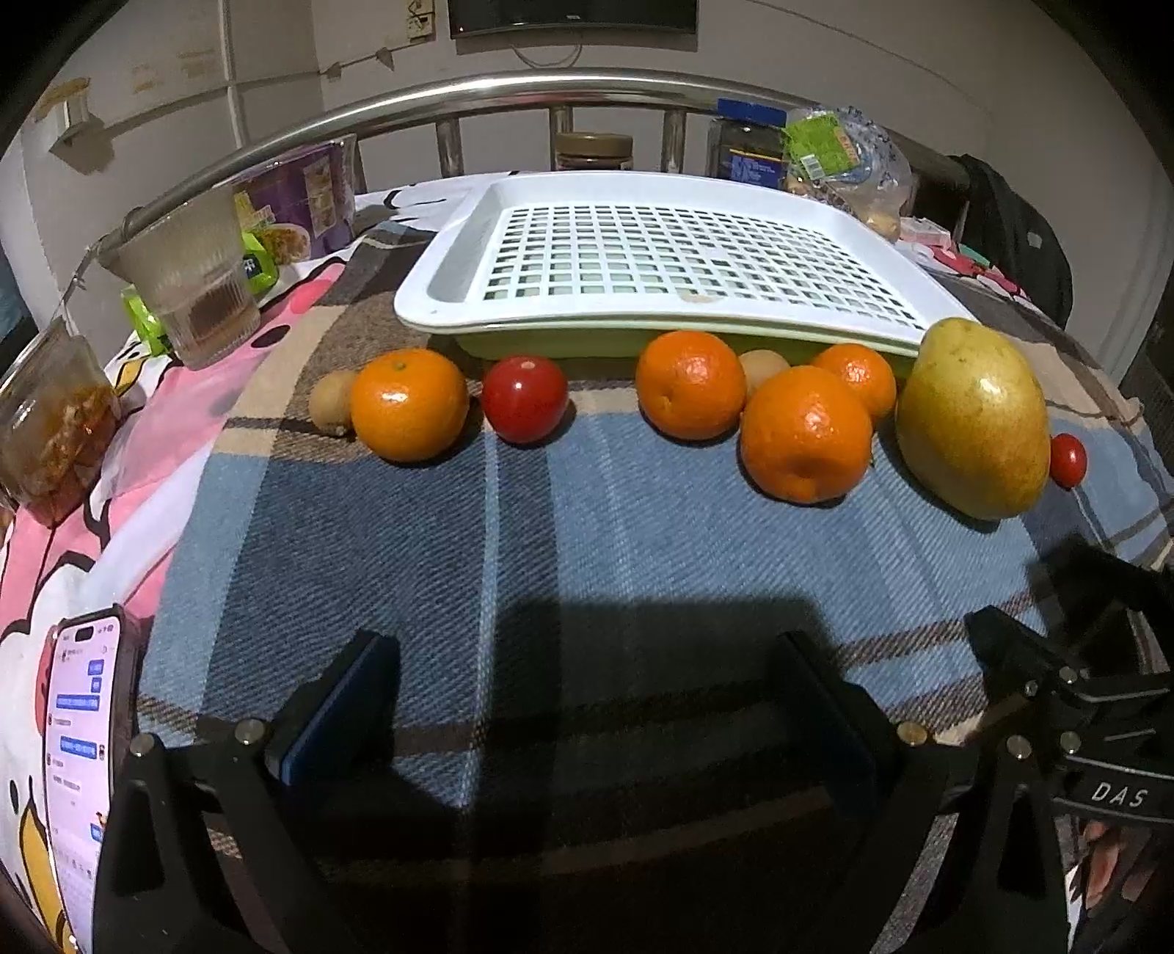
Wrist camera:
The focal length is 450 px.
Input: If the photo were cut vertically halfway between the large yellow pear at (960, 422) and the red tomato at (523, 392), would the large yellow pear at (960, 422) be on the right or left piece? Format: JSON
Output: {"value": "right"}
Input: If a person has spotted the red tomato at (523, 392), is looking rightward in the picture the right advice for finding the large yellow pear at (960, 422)? Format: JSON
Output: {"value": "yes"}
Input: Suppose the picture is shown in a mirror. Does the purple box at (295, 200) then appear on the right? Format: JSON
Output: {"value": "yes"}
